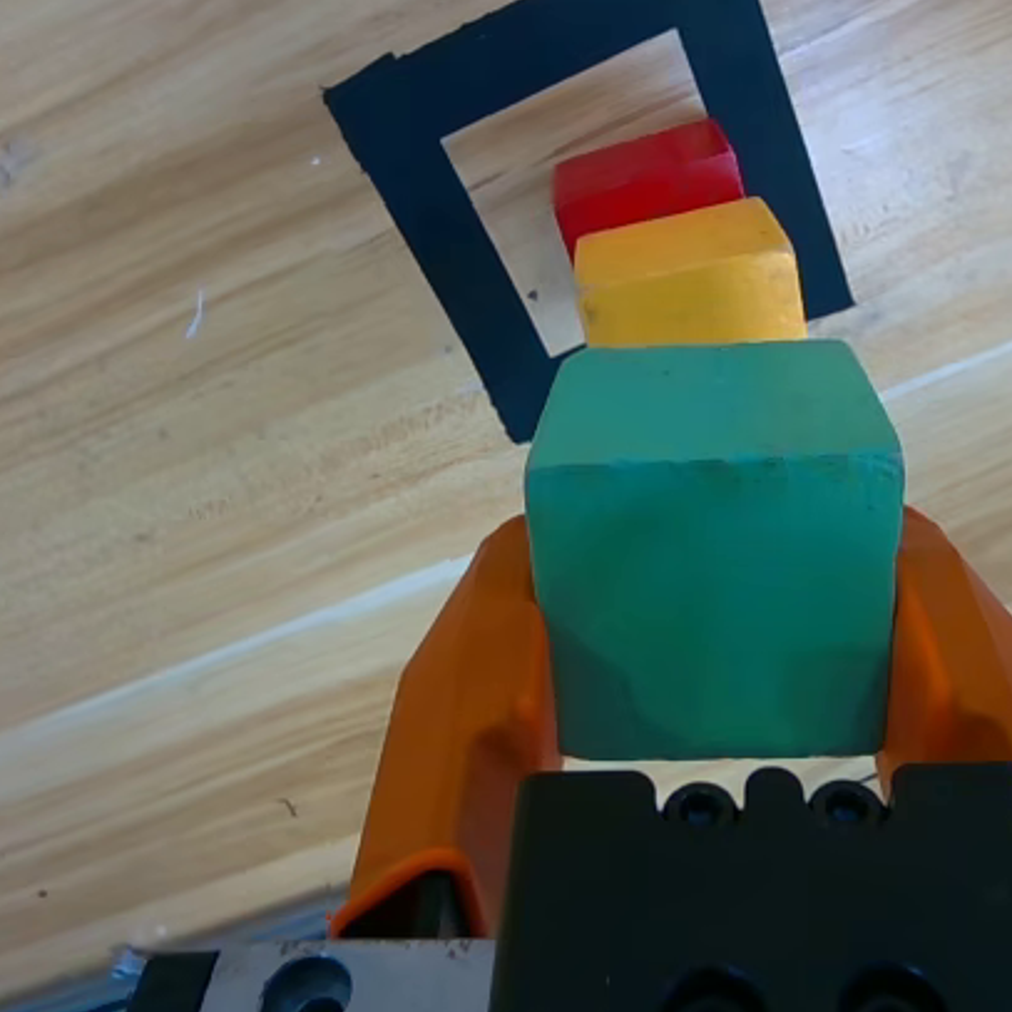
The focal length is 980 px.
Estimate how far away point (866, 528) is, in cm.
11.3
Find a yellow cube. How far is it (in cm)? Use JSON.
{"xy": [687, 277], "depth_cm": 17.6}
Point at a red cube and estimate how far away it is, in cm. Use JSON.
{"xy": [645, 180], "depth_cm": 20.6}
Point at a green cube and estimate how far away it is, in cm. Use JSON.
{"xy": [712, 558], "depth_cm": 11.5}
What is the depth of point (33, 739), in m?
0.324
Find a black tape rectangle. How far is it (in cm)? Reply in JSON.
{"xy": [416, 123], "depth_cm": 23.5}
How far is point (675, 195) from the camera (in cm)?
20.6
